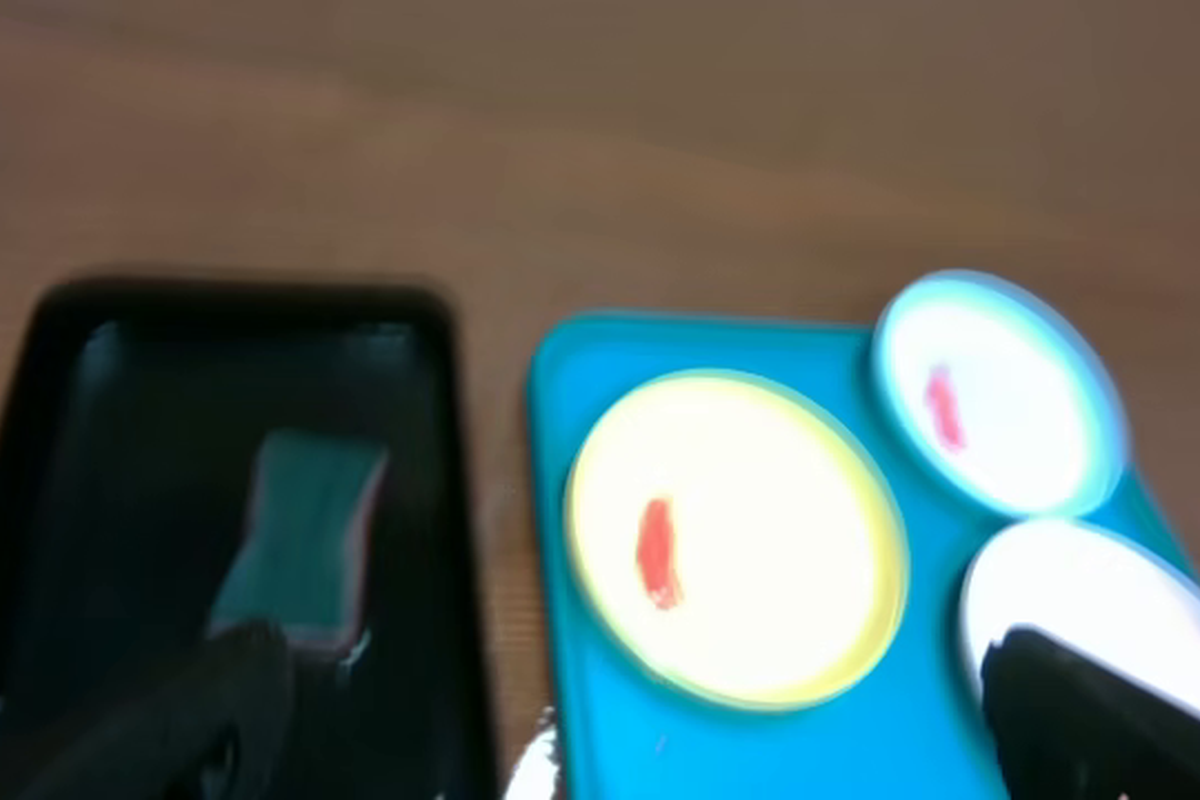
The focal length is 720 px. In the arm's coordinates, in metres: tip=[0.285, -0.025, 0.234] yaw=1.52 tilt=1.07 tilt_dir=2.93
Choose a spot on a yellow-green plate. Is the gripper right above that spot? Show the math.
Yellow-green plate: at (738, 534)
Going straight down, the gripper lands: below the image
Gap right in the image ≈ 0.126 m
Gap up in the image ≈ 0.134 m
Image right, in the arm's axes = (cos(yaw), sin(yaw)) = (cos(1.52), sin(1.52)) = (0.051, 0.999)
Image up, in the arm's axes = (-sin(yaw), cos(yaw)) = (-0.999, 0.051)
Move = gap right × image right + gap up × image up = 0.126 × (0.051, 0.999) + 0.134 × (-0.999, 0.051) = (-0.127, 0.133) m
Target = tip + move = (0.285, -0.025) + (-0.127, 0.133) = (0.158, 0.108) m
Length of the move = √((-0.127)² + 0.133²) = 0.184 m
Lined up (within 0.02 m)? 0.184 ≥ 0.02, so no
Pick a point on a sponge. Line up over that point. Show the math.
Sponge: at (301, 545)
Going straight down, the gripper lands: below the image
Gap right in the image ≈ -0.084 m
Gap up in the image ≈ 0.093 m
Image right, in the arm's axes = (cos(yaw), sin(yaw)) = (cos(1.52), sin(1.52)) = (0.051, 0.999)
Image up, in the arm's axes = (-sin(yaw), cos(yaw)) = (-0.999, 0.051)
Move = gap right × image right + gap up × image up = -0.084 × (0.051, 0.999) + 0.093 × (-0.999, 0.051) = (-0.097, -0.079) m
Target = tip + move = (0.285, -0.025) + (-0.097, -0.079) = (0.188, -0.104) m
Length of the move = √((-0.097)² + (-0.079)²) = 0.125 m
Lined up before moving (within 0.02 m)? 0.125 ≥ 0.02, so no
